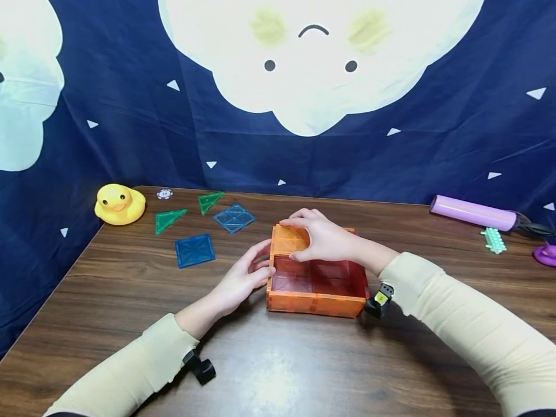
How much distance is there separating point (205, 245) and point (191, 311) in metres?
0.205

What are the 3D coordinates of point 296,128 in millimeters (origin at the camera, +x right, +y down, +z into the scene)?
(37, -177, 548)

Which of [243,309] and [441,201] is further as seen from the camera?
[441,201]

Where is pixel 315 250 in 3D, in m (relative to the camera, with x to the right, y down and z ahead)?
(0.060, 0.075, 0.444)

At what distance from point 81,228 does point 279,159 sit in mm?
482

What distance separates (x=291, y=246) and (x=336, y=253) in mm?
99

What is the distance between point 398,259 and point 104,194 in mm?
584

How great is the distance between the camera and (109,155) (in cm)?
63.5

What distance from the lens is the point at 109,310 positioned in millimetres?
476

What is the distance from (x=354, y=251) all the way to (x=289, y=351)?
211 mm

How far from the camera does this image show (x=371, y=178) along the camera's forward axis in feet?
2.205

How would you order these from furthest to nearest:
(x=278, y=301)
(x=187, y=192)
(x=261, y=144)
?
(x=187, y=192), (x=261, y=144), (x=278, y=301)

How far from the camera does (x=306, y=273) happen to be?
54.3 cm

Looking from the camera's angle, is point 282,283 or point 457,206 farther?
point 457,206

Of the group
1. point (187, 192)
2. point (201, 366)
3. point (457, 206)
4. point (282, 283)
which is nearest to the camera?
point (201, 366)

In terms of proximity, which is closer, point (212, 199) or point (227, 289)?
point (227, 289)

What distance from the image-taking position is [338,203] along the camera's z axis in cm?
72.5

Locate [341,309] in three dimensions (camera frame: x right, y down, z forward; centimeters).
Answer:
(10.6, 18.6, 45.9)

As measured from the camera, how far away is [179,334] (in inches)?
14.76

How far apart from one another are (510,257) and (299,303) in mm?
473

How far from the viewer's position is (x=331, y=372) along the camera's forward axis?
1.389 ft

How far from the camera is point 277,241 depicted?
0.503 meters

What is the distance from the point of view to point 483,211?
0.634 m
